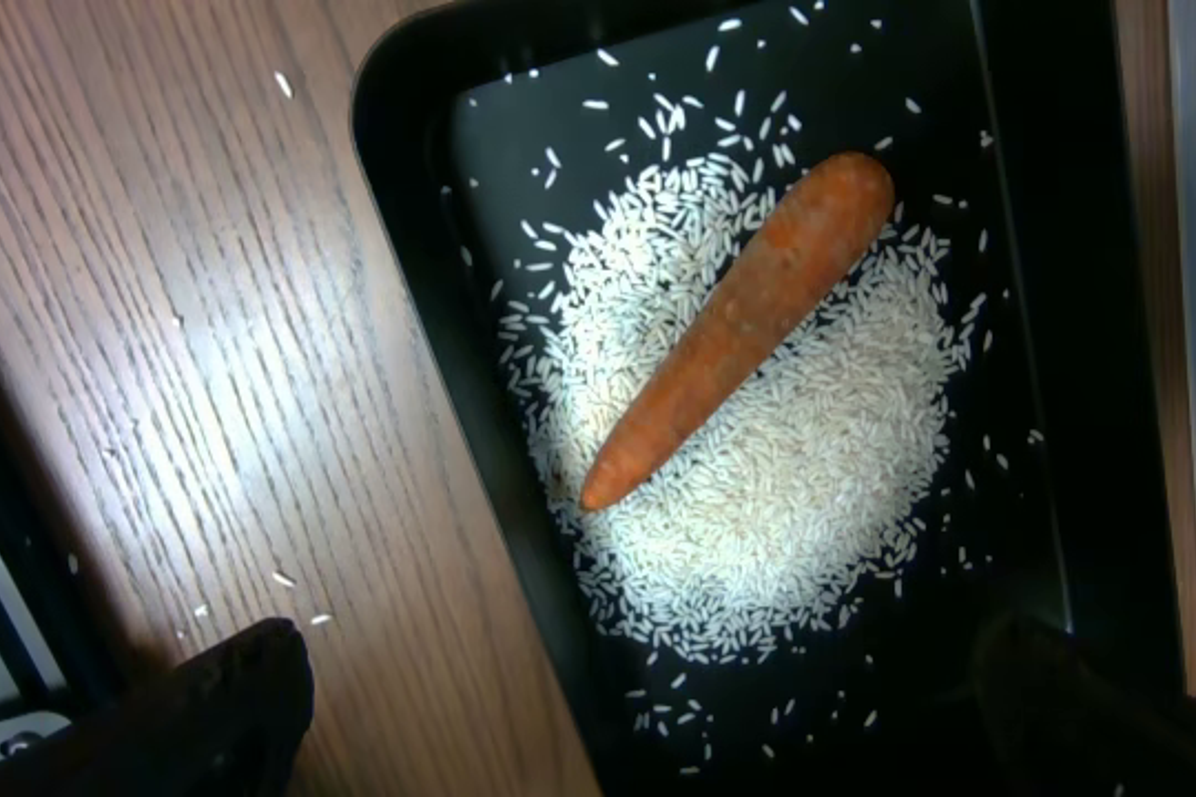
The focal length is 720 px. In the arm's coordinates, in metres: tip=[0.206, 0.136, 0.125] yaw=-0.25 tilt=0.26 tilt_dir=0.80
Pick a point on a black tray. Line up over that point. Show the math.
Black tray: pixel (1004, 65)
Spot straight below the gripper: (579, 409)
Gap right in the picture ≈ 0.124 m
Gap up in the picture ≈ 0.104 m
Picture right, in the arm's axes = (cos(yaw), sin(yaw)) = (cos(-0.25), sin(-0.25)) = (0.969, -0.247)
Picture up, in the arm's axes = (-sin(yaw), cos(yaw)) = (0.247, 0.969)
Move = gap right × picture right + gap up × picture up = 0.124 × (0.969, -0.247) + 0.104 × (0.247, 0.969) = (0.146, 0.070) m
Target = tip + move = (0.206, 0.136) + (0.146, 0.070) = (0.352, 0.206) m
Distance to move = √(0.146² + 0.070²) = 0.162 m
Lined up before moving (within 0.02 m)? 0.162 ≥ 0.02, so no
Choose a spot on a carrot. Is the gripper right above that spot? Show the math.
Carrot: pixel (822, 224)
Spot straight below the gripper: (579, 409)
Gap right in the picture ≈ 0.065 m
Gap up in the picture ≈ 0.057 m
Picture right, in the arm's axes = (cos(yaw), sin(yaw)) = (cos(-0.25), sin(-0.25)) = (0.969, -0.247)
Picture up, in the arm's axes = (-sin(yaw), cos(yaw)) = (0.247, 0.969)
Move = gap right × picture right + gap up × picture up = 0.065 × (0.969, -0.247) + 0.057 × (0.247, 0.969) = (0.077, 0.039) m
Target = tip + move = (0.206, 0.136) + (0.077, 0.039) = (0.283, 0.175) m
Distance to move = √(0.077² + 0.039²) = 0.086 m
Lined up (within 0.02 m)? 0.086 ≥ 0.02, so no
